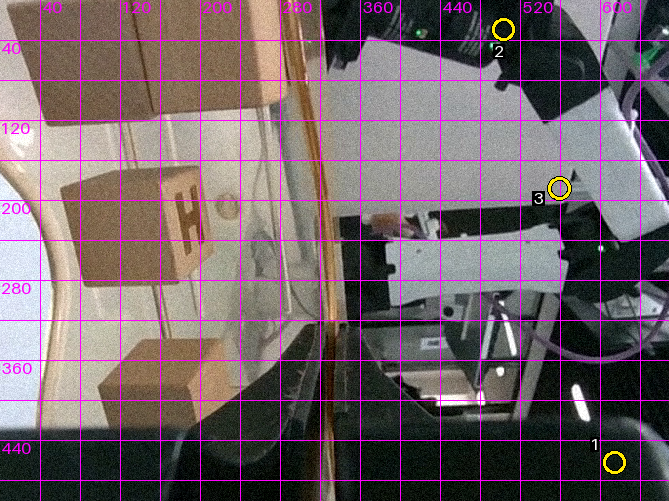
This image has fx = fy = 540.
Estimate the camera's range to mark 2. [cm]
40 centimetres
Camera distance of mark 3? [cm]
106 centimetres
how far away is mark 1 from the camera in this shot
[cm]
3 centimetres
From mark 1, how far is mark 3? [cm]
113 centimetres
